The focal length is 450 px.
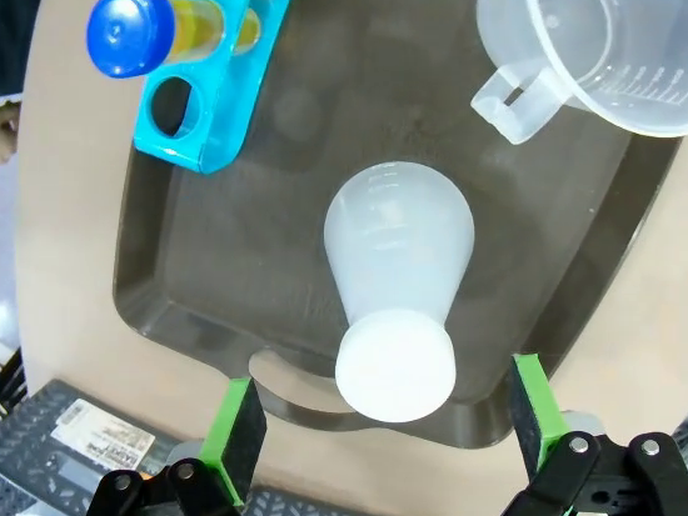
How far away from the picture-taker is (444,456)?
341mm

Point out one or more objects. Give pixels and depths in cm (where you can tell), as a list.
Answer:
- clear handled beaker [614,33]
- translucent white conical flask [395,253]: 17.8 cm
- blue rack [208,83]: 18.7 cm

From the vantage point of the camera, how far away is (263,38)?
216mm

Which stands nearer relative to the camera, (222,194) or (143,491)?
(143,491)

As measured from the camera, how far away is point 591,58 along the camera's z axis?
21.0 cm

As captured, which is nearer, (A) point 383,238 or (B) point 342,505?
(A) point 383,238

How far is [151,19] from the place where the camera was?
0.408 feet

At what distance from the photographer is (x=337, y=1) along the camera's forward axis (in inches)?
8.54

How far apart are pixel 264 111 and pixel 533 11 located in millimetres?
169

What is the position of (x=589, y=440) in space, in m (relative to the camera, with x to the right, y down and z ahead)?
(0.058, 0.043, 0.090)

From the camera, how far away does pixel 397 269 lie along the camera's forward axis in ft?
0.55

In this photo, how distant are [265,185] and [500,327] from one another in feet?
0.57

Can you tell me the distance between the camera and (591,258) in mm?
246

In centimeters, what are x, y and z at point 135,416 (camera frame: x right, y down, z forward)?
(-19.1, 14.6, 37.0)

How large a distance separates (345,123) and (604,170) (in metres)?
0.15

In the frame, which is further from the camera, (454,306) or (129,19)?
(454,306)

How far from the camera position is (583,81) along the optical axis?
0.703ft

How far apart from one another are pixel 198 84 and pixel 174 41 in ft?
0.14
